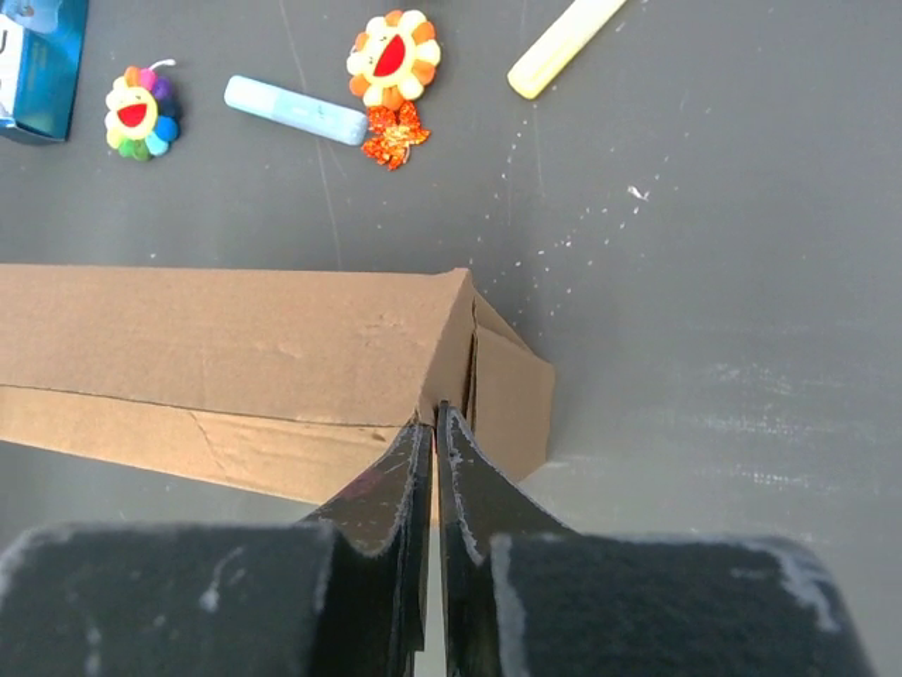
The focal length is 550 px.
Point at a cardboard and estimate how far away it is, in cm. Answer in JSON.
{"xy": [268, 381], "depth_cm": 15.7}
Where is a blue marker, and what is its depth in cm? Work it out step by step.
Location: (340, 123)
Endpoints: (291, 126), (301, 94)
Size in pixels = √((301 - 291)² + (126 - 94)²) = 34 px
Physical size ≈ 2.3 cm
Depth = focal length · physical size / size in pixels = 550 · 2.3 / 34 = 37.2 cm
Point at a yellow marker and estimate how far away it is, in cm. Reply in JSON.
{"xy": [543, 50], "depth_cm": 34.0}
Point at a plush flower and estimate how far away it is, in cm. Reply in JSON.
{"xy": [396, 55], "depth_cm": 36.4}
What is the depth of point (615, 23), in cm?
34.0
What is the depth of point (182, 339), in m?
0.174
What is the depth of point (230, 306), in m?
0.179
